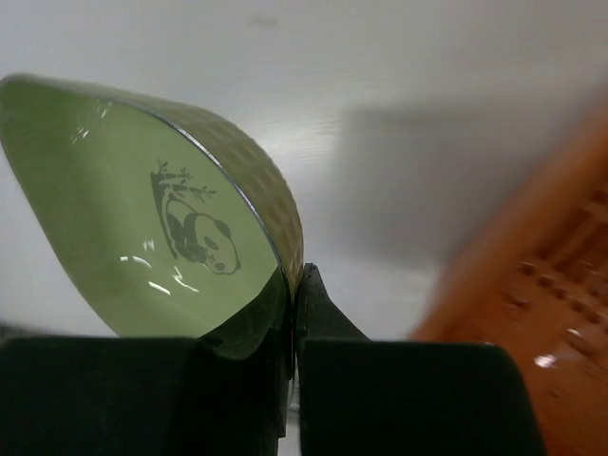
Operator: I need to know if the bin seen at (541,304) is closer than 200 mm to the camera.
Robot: Nope.
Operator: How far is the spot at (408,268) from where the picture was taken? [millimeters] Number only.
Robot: 363
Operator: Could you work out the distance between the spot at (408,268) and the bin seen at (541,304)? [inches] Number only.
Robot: 4.6
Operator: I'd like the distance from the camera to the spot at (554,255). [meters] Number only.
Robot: 0.307
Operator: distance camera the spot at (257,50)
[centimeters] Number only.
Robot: 36.4
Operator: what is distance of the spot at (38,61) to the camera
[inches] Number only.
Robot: 18.2
